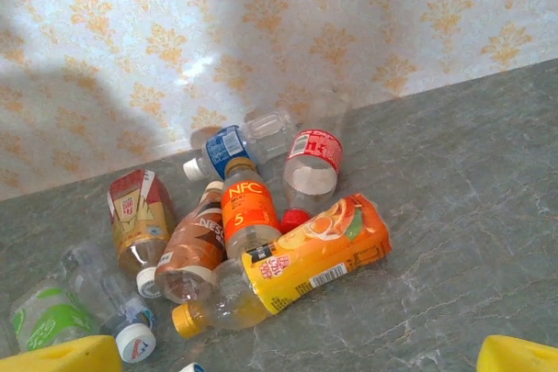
- With pixel rows counted downward from the top edge, which has the smaller row number, the brown bottle seen at x=194, y=249 or the red-label bottle seen at x=313, y=156?
[1] the red-label bottle
[2] the brown bottle
- [1]
- Once the image is turned upside down by a half-turn rotation, is the orange bottle seen at x=308, y=262 on the left or right of the brown bottle seen at x=194, y=249?
[1] right
[2] left
- [2]
- Nudge the brown bottle seen at x=194, y=249 a little rightward in the picture: are the red-label bottle seen at x=313, y=156 and the brown bottle seen at x=194, y=249 then further apart or closer together?
[1] closer together
[2] further apart
- [1]
